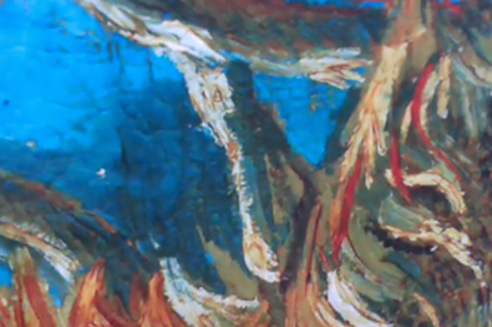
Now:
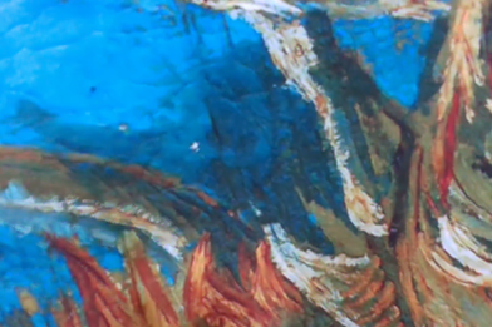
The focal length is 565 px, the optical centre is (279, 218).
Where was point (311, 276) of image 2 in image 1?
[200, 313]
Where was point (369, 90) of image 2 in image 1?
[280, 144]
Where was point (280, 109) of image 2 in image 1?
[192, 149]
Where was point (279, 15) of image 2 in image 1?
[203, 60]
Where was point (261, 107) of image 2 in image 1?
[173, 144]
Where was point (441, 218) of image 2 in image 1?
[330, 272]
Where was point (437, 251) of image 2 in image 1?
[322, 303]
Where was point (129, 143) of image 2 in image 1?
[35, 160]
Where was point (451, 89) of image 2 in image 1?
[354, 155]
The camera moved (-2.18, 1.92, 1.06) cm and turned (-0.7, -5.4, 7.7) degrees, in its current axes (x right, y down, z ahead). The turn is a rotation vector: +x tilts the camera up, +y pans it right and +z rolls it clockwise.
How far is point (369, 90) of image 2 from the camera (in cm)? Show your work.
In image 1: (280, 144)
Lens distortion: small
Corrected for the turn = (280, 144) rotated by (0.7, 5.4, -7.7) degrees = (323, 134)
Shift in x = 323 - 369 = -46 px
Pixels from centre = 323 - 279 = 44 px
Depth = (focal length * move right - pixels from centre * move ahead) / shift = (565 * (-2.18) - 44 * 1.06) / (-46) = (-1231.7 - 46.64) / (-46) = -1278.34 / (-46) = 27.8 cm
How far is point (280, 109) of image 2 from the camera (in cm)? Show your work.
In image 1: (192, 149)
Lens distortion: small
Corrected for the turn = (192, 149) rotated by (0.7, 5.4, -7.7) degrees = (237, 151)
Shift in x = 237 - 280 = -43 px
Pixels from centre = 237 - 279 = -42 px
Depth = (focal length * move right - pixels from centre * move ahead) / shift = (565 * (-2.18) - (-42) * 1.06) / (-43) = (-1231.7 - (-44.52)) / (-43) = -1187.18 / (-43) = 27.6 cm
